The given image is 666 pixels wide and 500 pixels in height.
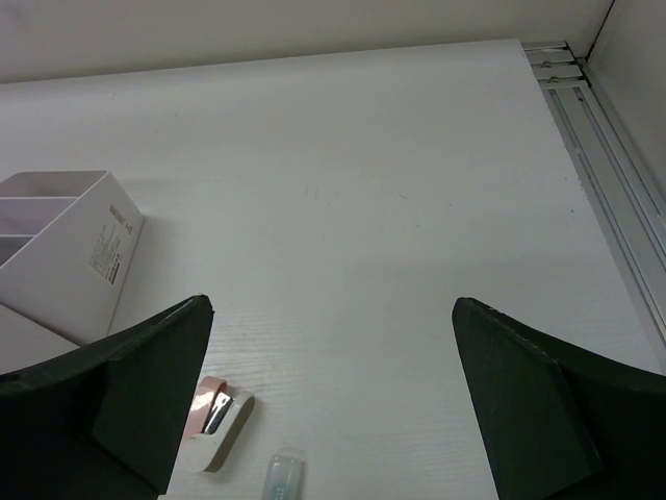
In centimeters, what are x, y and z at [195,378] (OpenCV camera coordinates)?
(-4.5, 4.3, 13.5)

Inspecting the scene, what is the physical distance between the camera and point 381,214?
405mm

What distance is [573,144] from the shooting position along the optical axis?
44.3 centimetres

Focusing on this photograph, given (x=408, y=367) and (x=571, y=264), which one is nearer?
(x=408, y=367)

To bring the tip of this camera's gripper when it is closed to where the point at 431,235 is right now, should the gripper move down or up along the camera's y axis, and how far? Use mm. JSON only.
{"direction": "up", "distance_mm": 32}

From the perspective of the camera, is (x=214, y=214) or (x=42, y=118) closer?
(x=214, y=214)

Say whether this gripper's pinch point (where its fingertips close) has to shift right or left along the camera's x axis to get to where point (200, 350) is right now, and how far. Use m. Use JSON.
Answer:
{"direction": "left", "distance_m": 0.044}

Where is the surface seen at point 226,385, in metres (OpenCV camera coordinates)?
(-0.081, 0.108, 0.320)

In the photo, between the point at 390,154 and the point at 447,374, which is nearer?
the point at 447,374

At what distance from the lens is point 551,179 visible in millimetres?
410

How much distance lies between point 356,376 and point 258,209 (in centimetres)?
19.3

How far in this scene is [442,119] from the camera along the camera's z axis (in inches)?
18.21

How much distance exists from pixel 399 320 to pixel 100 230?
0.267 metres

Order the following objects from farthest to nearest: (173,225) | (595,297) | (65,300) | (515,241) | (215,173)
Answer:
(215,173) > (173,225) > (515,241) > (595,297) > (65,300)

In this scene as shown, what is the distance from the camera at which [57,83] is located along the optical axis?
54.9 centimetres

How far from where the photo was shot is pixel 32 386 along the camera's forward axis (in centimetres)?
6.8

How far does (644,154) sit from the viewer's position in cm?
43.7

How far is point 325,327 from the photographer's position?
351mm

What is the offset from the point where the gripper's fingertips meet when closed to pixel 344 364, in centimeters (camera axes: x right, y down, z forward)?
(1.3, 7.3, 18.5)

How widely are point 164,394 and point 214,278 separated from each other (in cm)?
28.0

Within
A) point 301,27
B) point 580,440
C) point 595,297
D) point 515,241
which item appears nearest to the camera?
point 580,440

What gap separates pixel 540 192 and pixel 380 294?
0.638 ft

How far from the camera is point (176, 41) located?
51.9 cm

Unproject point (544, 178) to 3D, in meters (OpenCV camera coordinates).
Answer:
(0.217, -0.070, 0.411)

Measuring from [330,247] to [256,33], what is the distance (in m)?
0.311

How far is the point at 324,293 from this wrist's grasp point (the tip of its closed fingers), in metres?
0.220

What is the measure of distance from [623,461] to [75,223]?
0.358m
